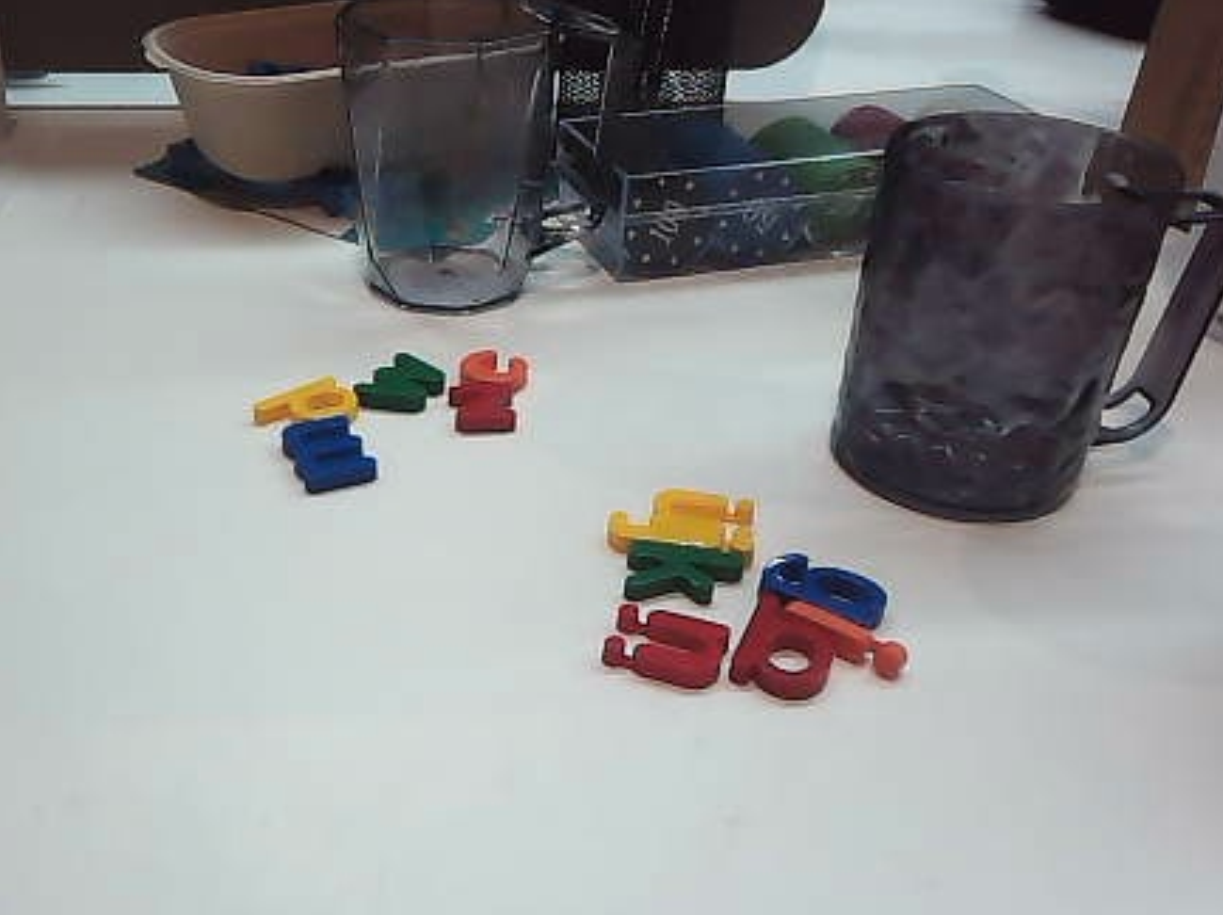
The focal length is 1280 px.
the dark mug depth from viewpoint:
0.344 metres
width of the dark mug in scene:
0.104 metres
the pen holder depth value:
0.578 metres
